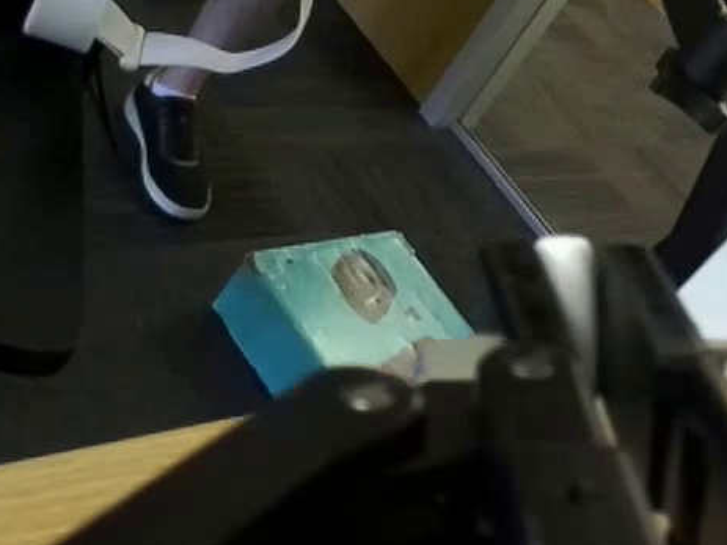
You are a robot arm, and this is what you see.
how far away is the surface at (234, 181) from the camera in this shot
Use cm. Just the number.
191.7
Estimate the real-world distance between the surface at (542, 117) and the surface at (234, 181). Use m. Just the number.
0.910
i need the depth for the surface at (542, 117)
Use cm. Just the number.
255.8
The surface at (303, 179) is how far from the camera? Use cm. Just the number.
201.6
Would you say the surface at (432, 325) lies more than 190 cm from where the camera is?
no
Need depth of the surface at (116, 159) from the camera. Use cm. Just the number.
180.0
